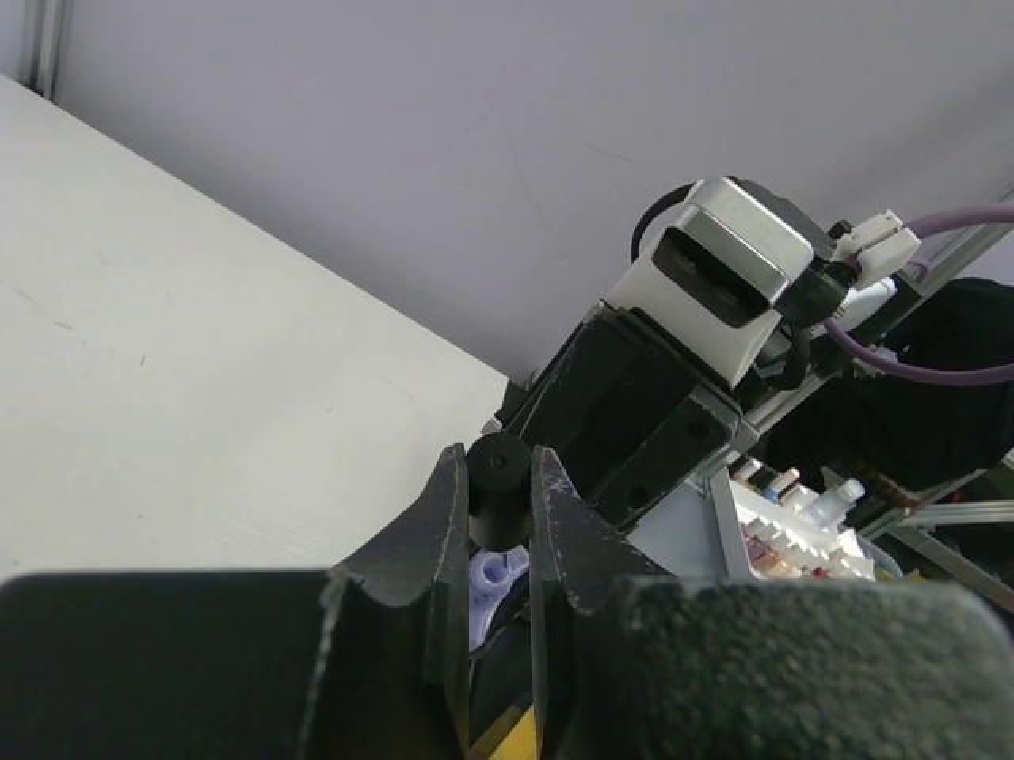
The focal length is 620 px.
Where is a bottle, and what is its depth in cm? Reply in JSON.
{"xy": [832, 505], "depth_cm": 94.4}
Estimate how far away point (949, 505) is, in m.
2.570
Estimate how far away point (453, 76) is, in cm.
69.2
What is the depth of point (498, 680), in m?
0.528
